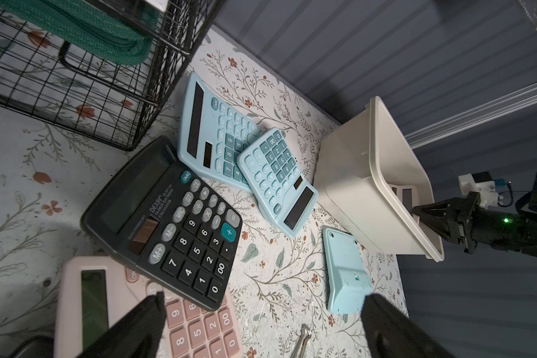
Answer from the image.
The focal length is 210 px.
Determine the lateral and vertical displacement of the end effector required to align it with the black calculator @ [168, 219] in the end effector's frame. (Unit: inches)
Shift 3.6 inches left and 1.3 inches down.
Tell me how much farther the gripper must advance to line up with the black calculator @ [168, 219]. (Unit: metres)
Close to 0.108 metres.
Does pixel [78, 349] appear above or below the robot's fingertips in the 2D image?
Pixel [78, 349] appears below the robot's fingertips in the 2D image.
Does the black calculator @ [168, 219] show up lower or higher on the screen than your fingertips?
The black calculator @ [168, 219] is higher in the camera image.
